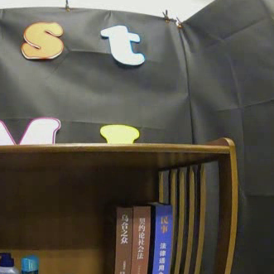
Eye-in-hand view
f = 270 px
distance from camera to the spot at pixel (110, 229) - 23.7 inches.
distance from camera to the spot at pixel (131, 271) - 20.4 inches.
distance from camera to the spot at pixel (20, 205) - 25.3 inches.
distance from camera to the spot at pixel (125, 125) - 49.0 inches.
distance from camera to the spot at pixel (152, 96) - 53.0 inches.
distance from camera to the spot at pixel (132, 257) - 20.7 inches.
